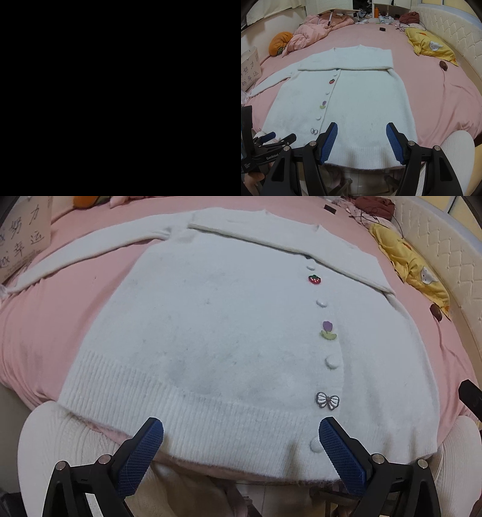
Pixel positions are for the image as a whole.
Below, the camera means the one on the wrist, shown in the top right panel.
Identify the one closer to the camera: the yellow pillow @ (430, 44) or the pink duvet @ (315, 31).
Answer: the yellow pillow
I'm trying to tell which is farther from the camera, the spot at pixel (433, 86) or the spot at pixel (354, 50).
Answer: the spot at pixel (354, 50)
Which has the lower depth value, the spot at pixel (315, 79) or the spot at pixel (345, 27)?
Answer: the spot at pixel (315, 79)
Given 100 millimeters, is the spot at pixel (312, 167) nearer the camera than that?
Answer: yes
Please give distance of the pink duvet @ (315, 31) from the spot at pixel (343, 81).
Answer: around 725 millimeters
